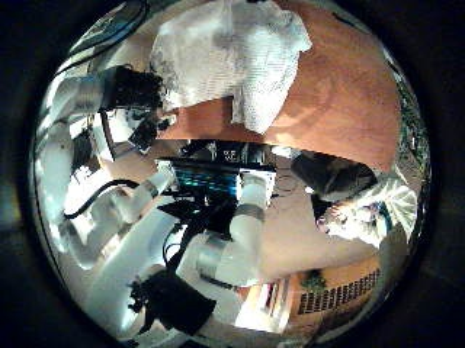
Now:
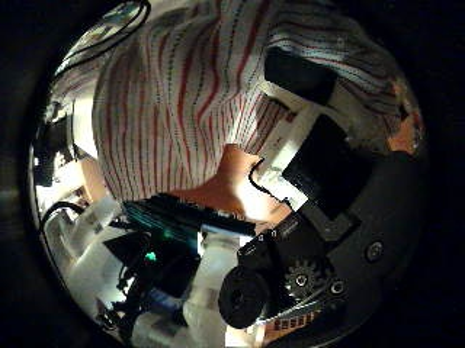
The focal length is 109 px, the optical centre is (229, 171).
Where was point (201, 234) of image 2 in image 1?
[239, 176]
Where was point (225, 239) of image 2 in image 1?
[256, 177]
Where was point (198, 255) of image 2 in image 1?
[236, 201]
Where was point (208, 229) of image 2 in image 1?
[244, 170]
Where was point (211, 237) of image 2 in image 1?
[246, 176]
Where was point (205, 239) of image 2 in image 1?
[242, 180]
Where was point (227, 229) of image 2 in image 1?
[256, 168]
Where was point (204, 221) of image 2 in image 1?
[241, 166]
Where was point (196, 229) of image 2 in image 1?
[236, 173]
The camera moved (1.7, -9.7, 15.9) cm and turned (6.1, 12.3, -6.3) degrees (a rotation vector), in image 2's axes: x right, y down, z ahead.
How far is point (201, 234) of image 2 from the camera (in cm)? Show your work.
In image 1: (239, 176)
Lens distortion: too large to triangulate
Depth ≈ 24.5 cm
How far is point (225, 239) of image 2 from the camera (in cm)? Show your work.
In image 1: (256, 177)
Lens distortion: too large to triangulate
Depth ≈ 23.7 cm
